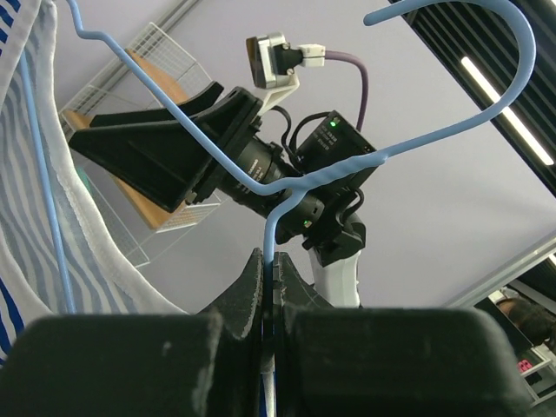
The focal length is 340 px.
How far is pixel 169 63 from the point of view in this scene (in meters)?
0.90

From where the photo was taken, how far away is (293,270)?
114 millimetres

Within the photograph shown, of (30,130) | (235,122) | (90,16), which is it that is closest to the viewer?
(30,130)

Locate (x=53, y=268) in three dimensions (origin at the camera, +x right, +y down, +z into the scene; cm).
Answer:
(-12.5, 3.2, 18.7)

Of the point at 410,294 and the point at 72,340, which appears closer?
the point at 72,340

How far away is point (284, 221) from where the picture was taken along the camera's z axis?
0.33 metres

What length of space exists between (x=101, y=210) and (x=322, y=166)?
2.516 feet

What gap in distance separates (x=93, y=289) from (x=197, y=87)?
751 mm

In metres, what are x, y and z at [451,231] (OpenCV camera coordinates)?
(0.408, 0.050, 0.802)

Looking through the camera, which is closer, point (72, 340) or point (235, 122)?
point (72, 340)

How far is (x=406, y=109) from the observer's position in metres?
0.80

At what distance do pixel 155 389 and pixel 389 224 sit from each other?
0.85 meters

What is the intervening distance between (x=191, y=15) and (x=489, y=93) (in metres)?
2.89

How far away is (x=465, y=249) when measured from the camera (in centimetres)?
80.0

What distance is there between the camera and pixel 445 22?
286.5 centimetres

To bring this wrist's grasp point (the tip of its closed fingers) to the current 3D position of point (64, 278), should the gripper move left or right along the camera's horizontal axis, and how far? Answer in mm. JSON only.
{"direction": "left", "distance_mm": 114}

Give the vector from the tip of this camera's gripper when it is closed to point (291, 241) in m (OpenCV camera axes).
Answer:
(0.035, 0.061, 0.707)

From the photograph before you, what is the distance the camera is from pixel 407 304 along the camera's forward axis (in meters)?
0.83

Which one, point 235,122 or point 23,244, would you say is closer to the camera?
point 23,244

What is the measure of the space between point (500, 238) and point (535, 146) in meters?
2.60

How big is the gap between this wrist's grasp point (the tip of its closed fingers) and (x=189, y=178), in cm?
12.5

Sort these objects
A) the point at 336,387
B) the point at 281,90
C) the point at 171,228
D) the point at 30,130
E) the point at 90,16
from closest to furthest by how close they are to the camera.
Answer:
the point at 336,387 < the point at 30,130 < the point at 281,90 < the point at 171,228 < the point at 90,16

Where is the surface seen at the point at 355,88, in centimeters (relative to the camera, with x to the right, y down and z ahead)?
(18.4, -29.2, 81.1)

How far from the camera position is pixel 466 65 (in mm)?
2892

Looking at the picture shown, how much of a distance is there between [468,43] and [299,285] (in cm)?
346.4

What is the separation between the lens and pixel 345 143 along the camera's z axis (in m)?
0.30

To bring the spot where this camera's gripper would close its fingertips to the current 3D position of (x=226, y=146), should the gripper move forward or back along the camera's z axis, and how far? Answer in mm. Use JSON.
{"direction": "forward", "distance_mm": 95}
